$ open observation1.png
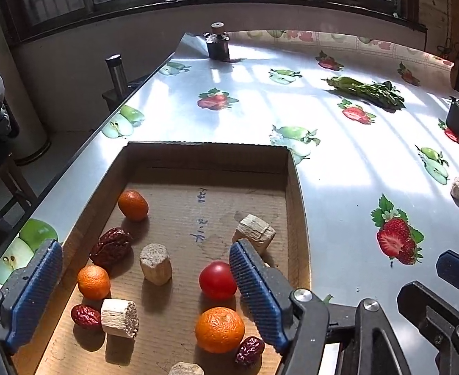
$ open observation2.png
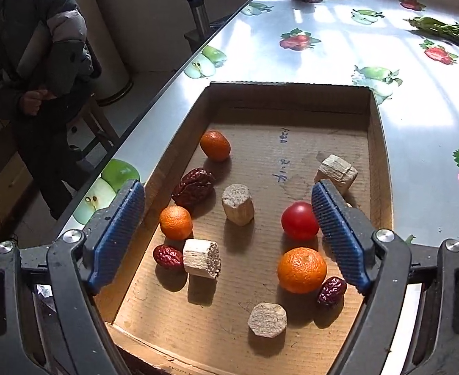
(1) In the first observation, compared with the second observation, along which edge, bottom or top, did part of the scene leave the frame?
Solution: Bottom.
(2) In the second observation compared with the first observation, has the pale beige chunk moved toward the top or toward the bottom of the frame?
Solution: Toward the top.
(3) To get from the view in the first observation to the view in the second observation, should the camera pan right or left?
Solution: Left.
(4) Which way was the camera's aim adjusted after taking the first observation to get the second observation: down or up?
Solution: Down.
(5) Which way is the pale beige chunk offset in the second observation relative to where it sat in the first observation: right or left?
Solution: Right.
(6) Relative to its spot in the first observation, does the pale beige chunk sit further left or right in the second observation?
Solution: Right.
